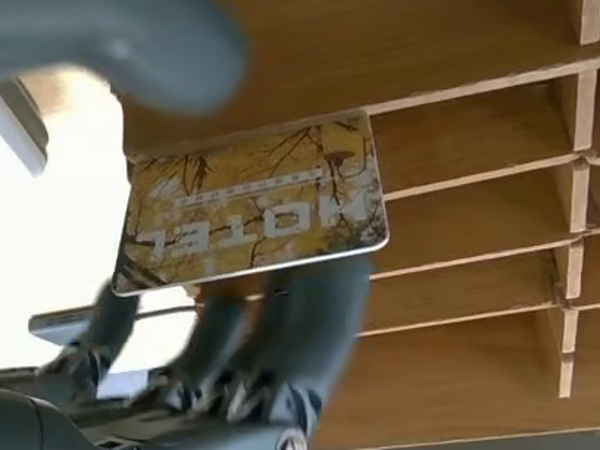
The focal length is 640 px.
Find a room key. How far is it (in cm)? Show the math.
Pixel: (252, 222)
Opposite edges: (123, 225), (379, 177)
Size in pixels = √((379 − 123)² + (225 − 177)²) = 260 px
Real size ≈ 5.7 cm
Depth = focal length × real size / size in pixels = 640 × 5.7 / 260 = 14.0 cm
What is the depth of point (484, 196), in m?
0.17
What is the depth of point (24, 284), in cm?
44.0
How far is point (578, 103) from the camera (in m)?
0.14
